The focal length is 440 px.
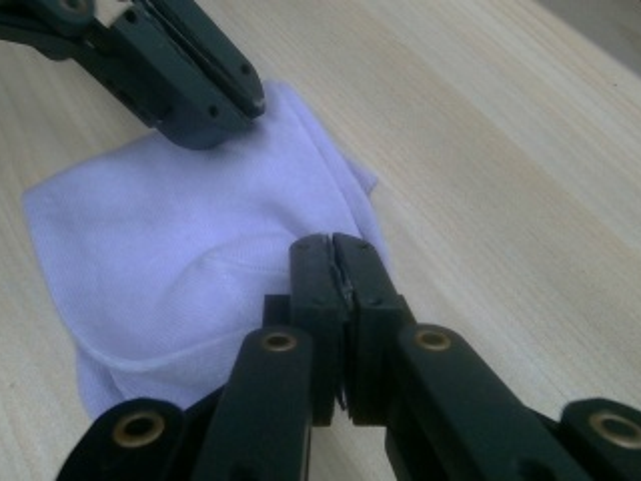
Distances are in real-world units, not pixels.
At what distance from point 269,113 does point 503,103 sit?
0.274 feet

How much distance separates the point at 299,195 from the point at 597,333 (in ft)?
0.31

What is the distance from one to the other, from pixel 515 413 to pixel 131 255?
9.6 centimetres

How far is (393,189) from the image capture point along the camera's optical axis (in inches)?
5.61

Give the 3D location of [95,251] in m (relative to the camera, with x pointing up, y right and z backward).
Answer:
(-0.003, -0.061, -0.114)

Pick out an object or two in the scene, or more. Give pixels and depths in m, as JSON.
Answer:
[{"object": "cloth", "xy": [165, 231], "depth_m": 0.114}]

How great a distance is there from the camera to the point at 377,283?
0.08m

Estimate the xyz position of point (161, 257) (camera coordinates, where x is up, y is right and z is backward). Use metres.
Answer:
(-0.004, -0.042, -0.111)

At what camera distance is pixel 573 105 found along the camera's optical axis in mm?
157

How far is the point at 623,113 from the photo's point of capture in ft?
0.51

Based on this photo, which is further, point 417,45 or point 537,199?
point 417,45

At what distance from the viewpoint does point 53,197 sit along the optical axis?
12.9 centimetres

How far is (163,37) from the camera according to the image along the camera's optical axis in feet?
0.33

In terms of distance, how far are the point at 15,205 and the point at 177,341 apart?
8.2cm

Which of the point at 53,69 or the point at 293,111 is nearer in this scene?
the point at 293,111

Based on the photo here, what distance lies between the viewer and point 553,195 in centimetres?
14.4

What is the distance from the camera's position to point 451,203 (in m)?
0.14

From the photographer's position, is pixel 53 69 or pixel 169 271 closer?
pixel 169 271
